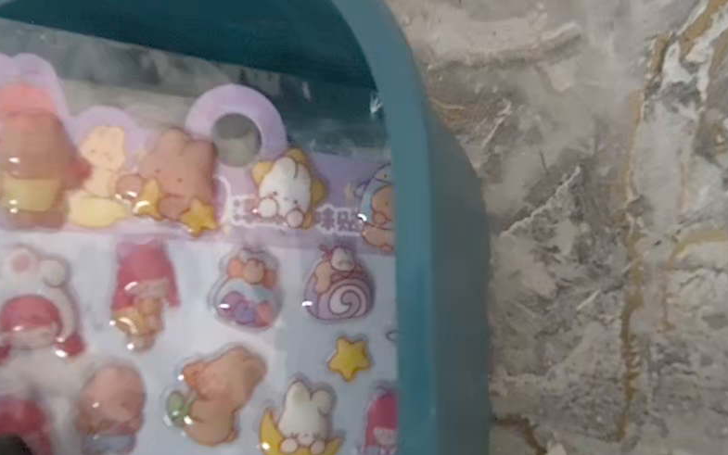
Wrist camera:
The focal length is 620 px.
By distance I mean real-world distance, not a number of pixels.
Kindly provide the distance between the spot at pixel (657, 404) and the spot at pixel (702, 445). -> 1.1 centimeters
please estimate depth for the spot at pixel (702, 445) -> 11.4 centimeters
Find the depth of the spot at pixel (657, 404). -> 12.0 centimeters
Give an estimate of the distance between the spot at pixel (57, 385) and the spot at pixel (718, 246). -> 13.0 centimeters
